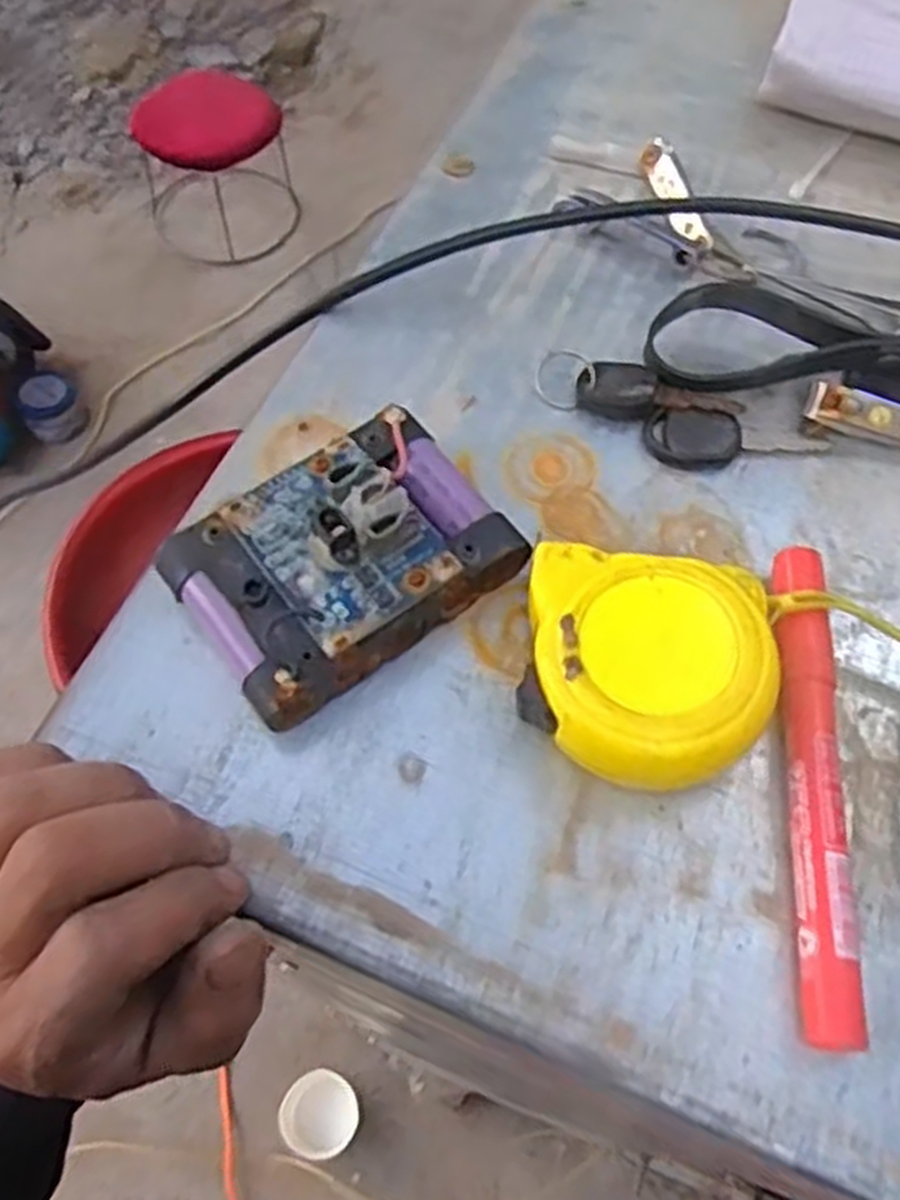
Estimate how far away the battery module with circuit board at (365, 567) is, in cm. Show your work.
Edge pixels: (210, 645), (462, 473)
Physical size across the line of sight ~ 9.3 cm
Apparent size = sqrt((462 - 210)**2 + (645 - 473)**2) = 305 px
Focal length ~ 940 px
Depth = focal length * physical size / apparent size = 940 * 9.3 / 305 = 28.7 cm
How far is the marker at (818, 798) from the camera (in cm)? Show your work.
Edge pixels: (790, 547), (834, 1052)
Physical size across the line of sight ~ 14.4 cm
Apparent size = sqrt((834 - 790)**2 + (1052 - 547)**2) = 507 px
Depth = focal length * physical size / apparent size = 940 * 14.4 / 507 = 26.7 cm
